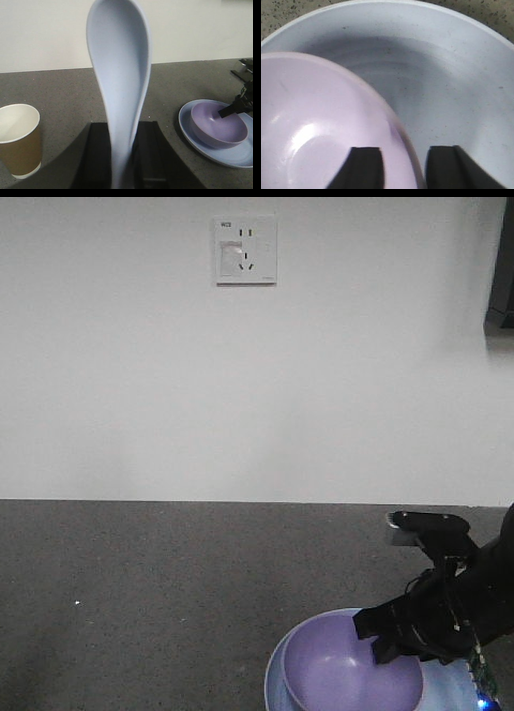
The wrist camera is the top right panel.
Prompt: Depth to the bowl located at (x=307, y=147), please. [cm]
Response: 18.5

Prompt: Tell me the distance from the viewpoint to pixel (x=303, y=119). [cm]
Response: 18.1

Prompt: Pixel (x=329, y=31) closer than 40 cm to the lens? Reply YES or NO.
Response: YES

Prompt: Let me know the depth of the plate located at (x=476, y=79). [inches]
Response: 6.6

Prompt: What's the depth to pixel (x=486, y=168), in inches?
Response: 6.5

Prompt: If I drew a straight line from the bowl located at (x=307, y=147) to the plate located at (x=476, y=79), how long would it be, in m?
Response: 0.116

